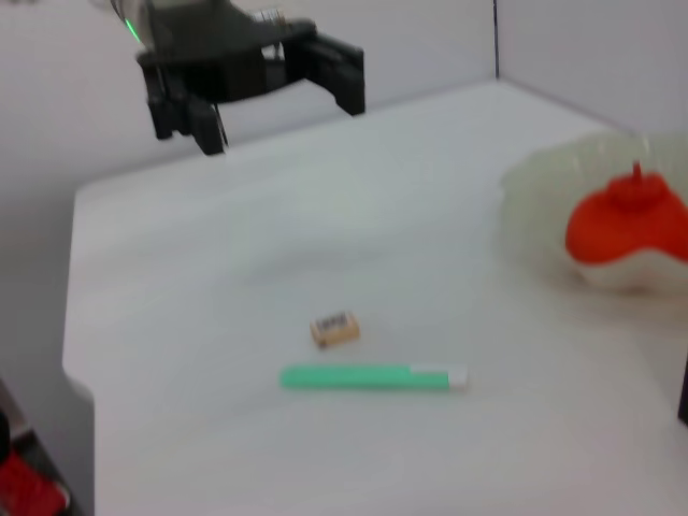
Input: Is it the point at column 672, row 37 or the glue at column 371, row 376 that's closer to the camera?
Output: the glue at column 371, row 376
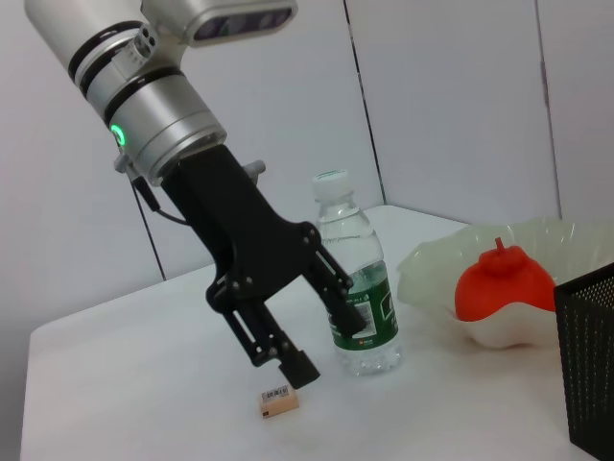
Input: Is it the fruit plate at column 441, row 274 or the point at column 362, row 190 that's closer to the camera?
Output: the fruit plate at column 441, row 274
